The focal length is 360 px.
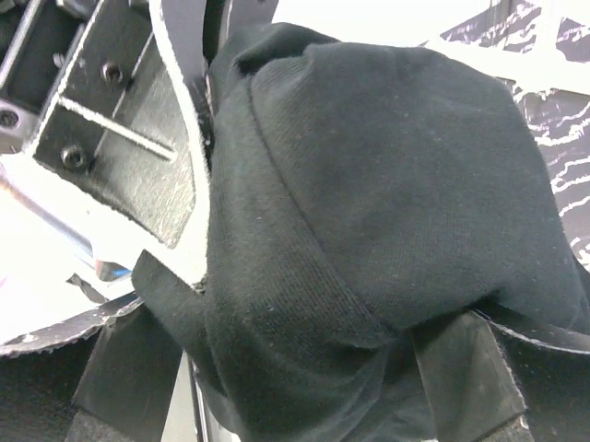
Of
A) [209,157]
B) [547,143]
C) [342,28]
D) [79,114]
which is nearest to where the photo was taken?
[209,157]

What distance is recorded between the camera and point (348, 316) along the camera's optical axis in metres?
0.080

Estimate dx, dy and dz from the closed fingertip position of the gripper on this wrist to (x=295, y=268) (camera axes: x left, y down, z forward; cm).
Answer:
(-0.1, -1.0, -6.9)

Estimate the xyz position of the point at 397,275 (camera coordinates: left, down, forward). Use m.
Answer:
(-0.023, 0.012, 0.084)

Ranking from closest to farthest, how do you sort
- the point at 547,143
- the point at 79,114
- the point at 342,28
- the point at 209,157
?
the point at 209,157 → the point at 79,114 → the point at 547,143 → the point at 342,28

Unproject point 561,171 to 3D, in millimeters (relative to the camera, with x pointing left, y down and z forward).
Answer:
(-326, -66, 442)

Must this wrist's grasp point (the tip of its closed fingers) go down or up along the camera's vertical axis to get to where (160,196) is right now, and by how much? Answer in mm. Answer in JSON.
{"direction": "up", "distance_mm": 27}

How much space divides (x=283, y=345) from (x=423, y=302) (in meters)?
0.035

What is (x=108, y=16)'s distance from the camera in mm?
112

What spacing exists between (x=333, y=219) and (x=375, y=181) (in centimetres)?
1.5

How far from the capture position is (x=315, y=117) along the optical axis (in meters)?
0.085

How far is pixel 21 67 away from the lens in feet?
0.375

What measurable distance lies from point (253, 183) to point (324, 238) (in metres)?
0.021

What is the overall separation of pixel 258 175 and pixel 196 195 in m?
0.018

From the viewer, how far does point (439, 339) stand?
107 mm

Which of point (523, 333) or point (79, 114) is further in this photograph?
point (79, 114)

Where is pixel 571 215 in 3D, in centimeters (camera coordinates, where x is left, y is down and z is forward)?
(-31.2, -1.0, 40.8)

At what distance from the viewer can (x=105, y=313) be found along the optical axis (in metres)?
0.094

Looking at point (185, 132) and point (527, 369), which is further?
point (185, 132)

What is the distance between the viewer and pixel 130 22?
0.116m

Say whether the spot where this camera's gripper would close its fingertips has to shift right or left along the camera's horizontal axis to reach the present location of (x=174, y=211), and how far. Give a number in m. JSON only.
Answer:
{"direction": "left", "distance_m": 0.031}

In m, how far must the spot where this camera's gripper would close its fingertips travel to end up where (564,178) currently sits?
0.441

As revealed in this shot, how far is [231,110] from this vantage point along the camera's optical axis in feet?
0.298

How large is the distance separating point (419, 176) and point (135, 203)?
0.079 m

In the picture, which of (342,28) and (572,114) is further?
(342,28)

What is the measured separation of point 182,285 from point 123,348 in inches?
0.86

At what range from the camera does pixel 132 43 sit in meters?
0.118
